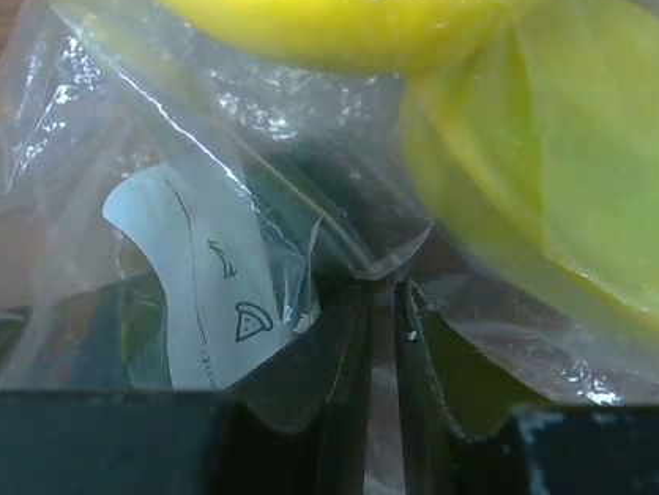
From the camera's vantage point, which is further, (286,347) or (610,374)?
(610,374)

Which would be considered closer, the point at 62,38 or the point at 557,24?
the point at 557,24

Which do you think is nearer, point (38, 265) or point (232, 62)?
point (232, 62)

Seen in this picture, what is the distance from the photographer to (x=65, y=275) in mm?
222

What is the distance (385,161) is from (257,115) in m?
0.04

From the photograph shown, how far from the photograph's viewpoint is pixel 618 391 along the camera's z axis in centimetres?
15.9

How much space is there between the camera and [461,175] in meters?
0.12

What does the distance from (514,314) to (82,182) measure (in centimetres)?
14.0

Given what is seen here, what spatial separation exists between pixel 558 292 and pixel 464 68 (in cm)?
4.9

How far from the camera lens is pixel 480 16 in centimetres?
9.7

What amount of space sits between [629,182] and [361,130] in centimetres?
7.3

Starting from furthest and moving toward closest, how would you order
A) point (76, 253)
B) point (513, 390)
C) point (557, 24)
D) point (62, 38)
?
point (76, 253)
point (62, 38)
point (557, 24)
point (513, 390)

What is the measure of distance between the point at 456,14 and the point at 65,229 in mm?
164

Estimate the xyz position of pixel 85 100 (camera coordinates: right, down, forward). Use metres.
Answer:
(-0.074, -0.045, 0.193)

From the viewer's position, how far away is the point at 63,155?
204 millimetres

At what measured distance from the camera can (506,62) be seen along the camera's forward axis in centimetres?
10.6

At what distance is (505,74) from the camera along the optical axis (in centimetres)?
10.7

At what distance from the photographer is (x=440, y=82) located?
0.11 m

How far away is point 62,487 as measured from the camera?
0.03 metres

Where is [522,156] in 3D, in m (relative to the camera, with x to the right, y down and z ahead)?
(0.035, -0.017, 0.110)

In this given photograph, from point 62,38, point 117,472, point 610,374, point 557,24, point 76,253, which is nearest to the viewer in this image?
point 117,472

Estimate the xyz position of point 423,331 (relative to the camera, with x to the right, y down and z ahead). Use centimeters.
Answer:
(1.6, 1.4, 10.6)
